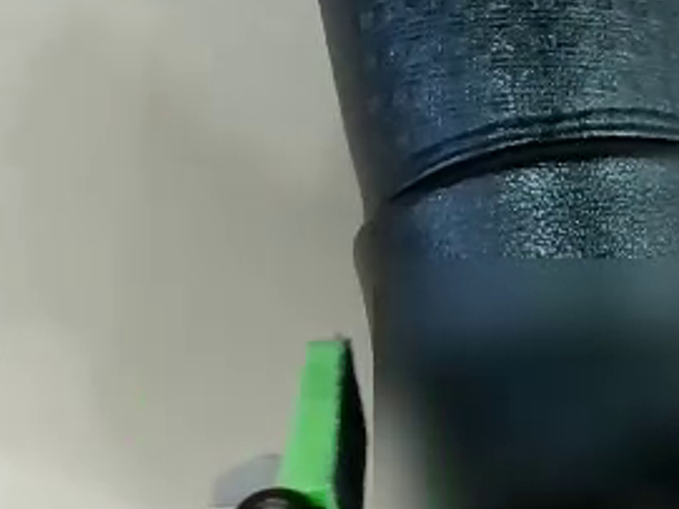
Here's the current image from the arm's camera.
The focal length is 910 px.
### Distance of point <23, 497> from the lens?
0.264 m.

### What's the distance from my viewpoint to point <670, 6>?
0.119 m.

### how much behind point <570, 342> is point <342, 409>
0.024 m.

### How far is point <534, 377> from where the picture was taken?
0.102 m.

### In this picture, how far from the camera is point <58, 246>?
0.219 m.

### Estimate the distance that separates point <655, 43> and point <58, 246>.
0.154 m.

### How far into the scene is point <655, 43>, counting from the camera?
0.118 m.

